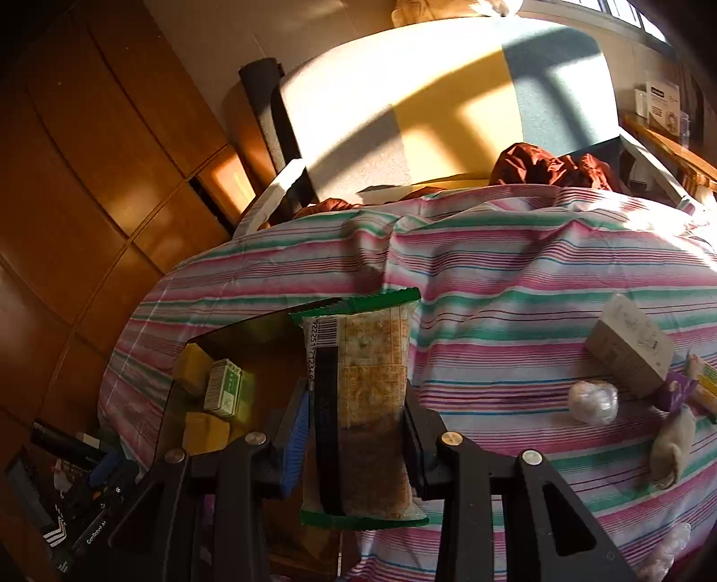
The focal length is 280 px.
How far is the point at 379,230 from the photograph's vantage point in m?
0.41

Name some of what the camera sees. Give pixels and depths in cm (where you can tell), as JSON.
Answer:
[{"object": "tin", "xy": [251, 327], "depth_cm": 34.7}, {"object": "cardboard box", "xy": [628, 345]}, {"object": "clear wrapped ball", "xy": [592, 403]}, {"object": "beige pouch", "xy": [672, 448]}, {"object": "long cracker packet", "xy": [363, 394], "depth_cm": 10.1}]

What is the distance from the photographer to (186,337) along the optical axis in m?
0.47

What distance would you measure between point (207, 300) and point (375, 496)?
53.2cm

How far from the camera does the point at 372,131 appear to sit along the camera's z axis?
2.421ft

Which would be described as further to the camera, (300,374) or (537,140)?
(537,140)

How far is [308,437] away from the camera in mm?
99

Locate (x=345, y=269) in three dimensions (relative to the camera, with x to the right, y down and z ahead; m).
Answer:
(-0.010, -0.063, 0.397)

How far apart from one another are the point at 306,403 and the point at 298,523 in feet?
0.69

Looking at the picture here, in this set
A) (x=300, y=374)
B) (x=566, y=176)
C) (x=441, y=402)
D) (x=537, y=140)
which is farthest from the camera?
(x=537, y=140)

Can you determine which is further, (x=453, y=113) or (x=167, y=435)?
(x=453, y=113)

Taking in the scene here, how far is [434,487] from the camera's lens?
63 millimetres

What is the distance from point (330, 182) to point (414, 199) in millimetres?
557

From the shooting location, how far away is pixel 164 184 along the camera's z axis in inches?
32.73

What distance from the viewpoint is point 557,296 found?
0.819 ft

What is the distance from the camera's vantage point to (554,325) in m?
0.23

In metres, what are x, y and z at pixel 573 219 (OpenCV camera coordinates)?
(0.294, -0.124, 0.263)

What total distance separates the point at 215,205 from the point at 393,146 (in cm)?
81.3
